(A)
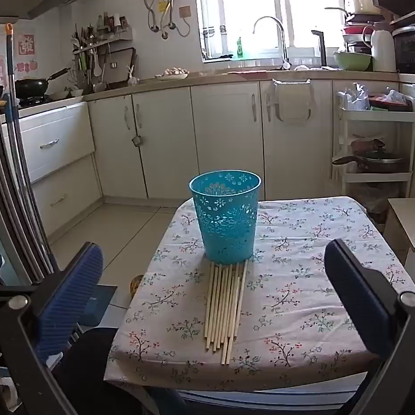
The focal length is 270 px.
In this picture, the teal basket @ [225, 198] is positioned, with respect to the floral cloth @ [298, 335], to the left.
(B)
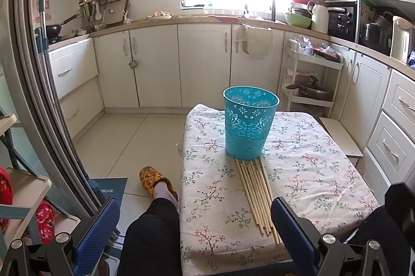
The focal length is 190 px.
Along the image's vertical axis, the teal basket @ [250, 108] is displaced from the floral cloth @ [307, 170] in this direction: up.
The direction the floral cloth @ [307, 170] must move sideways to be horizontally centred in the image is left.
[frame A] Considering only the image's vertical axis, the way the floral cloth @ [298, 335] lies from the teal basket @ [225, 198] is down.
